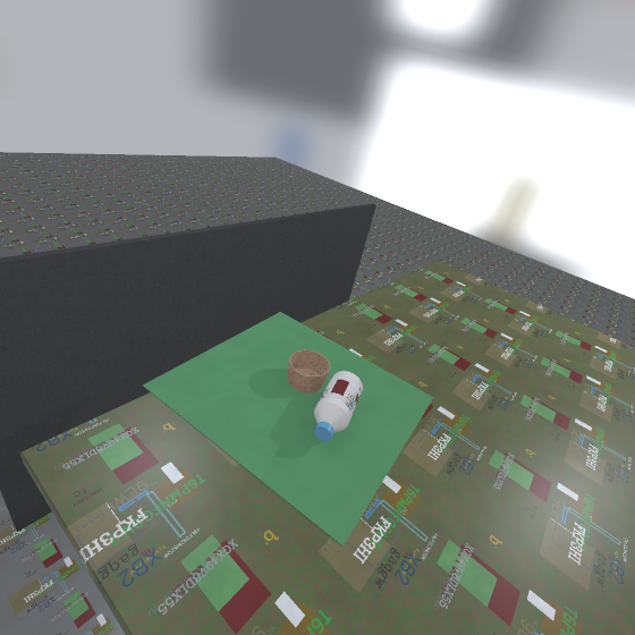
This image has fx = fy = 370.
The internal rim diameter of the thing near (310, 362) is 7.8 centimeters.
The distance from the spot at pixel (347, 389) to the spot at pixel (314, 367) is 13.3 centimeters.
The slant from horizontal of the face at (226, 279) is 90 degrees.
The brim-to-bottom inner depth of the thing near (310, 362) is 4.4 centimeters.
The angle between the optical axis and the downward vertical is 59 degrees.
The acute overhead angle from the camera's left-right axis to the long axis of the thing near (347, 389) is 69 degrees.
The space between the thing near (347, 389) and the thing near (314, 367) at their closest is 1.0 centimeters.
